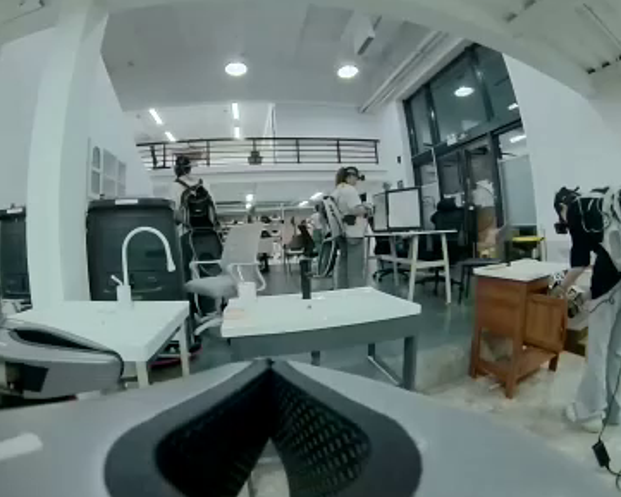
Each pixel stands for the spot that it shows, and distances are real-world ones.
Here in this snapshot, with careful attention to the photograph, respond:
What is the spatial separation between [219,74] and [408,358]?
23.137 ft

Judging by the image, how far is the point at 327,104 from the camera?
20.958ft

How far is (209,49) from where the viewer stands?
475.2 cm

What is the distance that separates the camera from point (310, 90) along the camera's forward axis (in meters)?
6.238

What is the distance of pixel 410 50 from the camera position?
487.0cm

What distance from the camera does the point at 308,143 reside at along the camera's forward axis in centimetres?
643.4

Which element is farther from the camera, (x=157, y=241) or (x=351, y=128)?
(x=351, y=128)

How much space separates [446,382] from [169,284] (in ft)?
6.300

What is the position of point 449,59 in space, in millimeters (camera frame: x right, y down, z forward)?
(3093, -3925, 4574)

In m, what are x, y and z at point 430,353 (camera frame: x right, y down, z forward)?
(0.840, 0.718, 1.702)

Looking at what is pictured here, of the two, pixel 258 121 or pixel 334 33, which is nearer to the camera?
pixel 334 33

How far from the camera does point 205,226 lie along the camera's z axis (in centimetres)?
225.2

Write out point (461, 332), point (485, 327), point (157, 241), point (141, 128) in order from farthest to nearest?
point (141, 128)
point (461, 332)
point (485, 327)
point (157, 241)

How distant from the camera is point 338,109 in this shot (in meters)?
6.581

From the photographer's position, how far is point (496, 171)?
4470mm

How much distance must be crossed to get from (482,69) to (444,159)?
2.111 metres

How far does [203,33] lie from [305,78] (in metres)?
2.809

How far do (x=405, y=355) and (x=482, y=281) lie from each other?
100.3 centimetres

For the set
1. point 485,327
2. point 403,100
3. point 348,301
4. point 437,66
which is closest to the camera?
point 348,301

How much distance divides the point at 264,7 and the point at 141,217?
5268 mm

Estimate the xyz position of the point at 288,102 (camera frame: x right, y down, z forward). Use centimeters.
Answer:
(-49.3, -376.7, 614.8)

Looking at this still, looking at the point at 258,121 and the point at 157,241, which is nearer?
the point at 157,241

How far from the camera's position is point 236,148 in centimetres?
620.5
